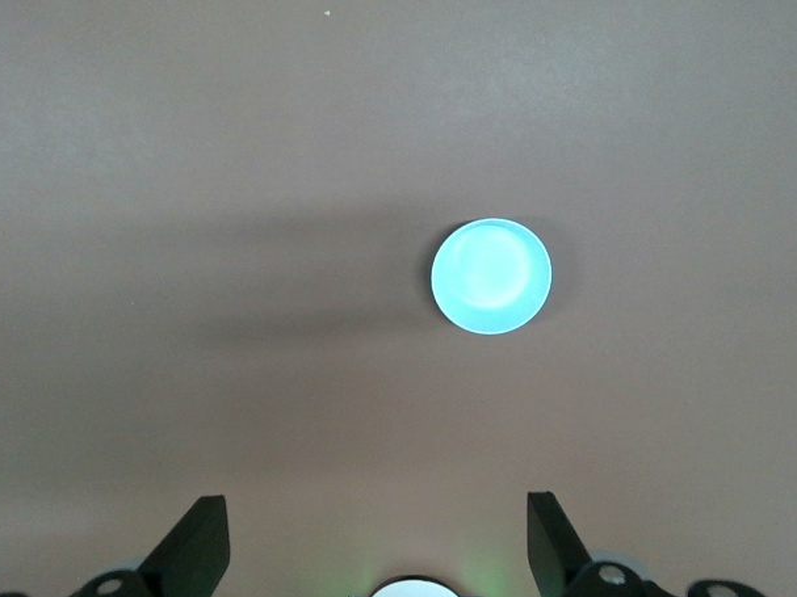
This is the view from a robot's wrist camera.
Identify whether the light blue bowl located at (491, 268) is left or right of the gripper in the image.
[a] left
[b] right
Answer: b
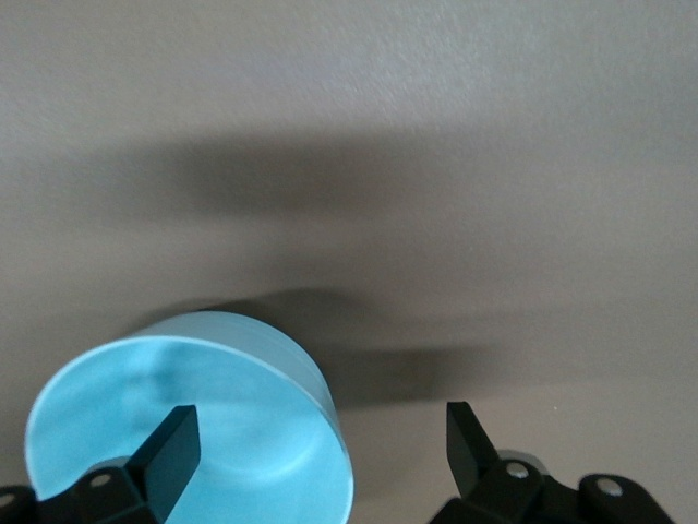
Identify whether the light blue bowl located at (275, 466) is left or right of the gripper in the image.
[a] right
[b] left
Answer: b
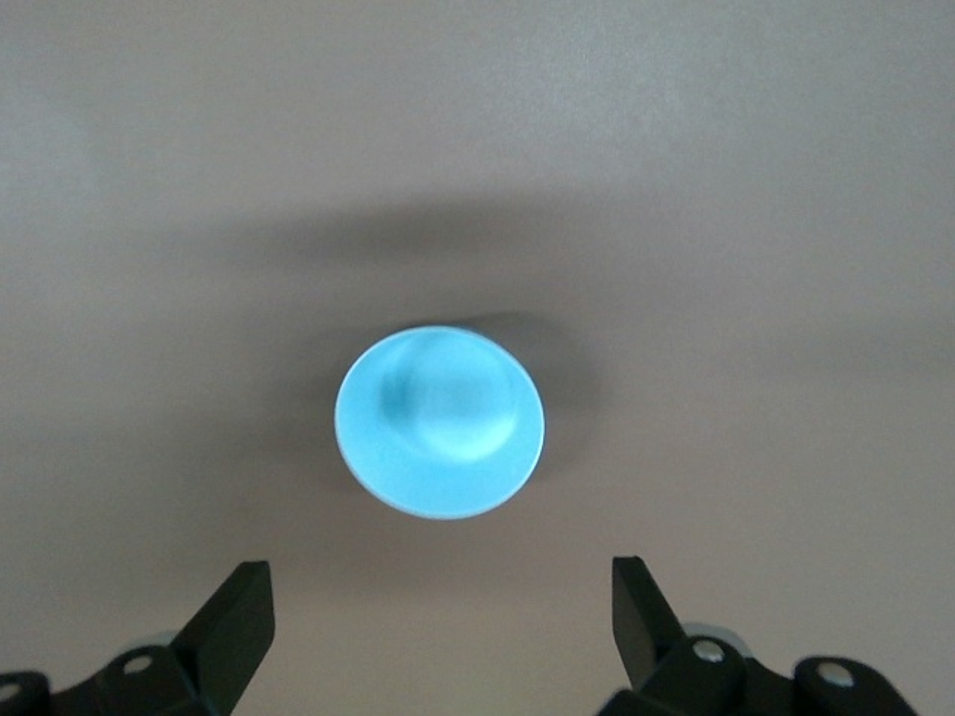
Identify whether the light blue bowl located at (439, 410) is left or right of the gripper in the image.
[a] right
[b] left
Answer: b
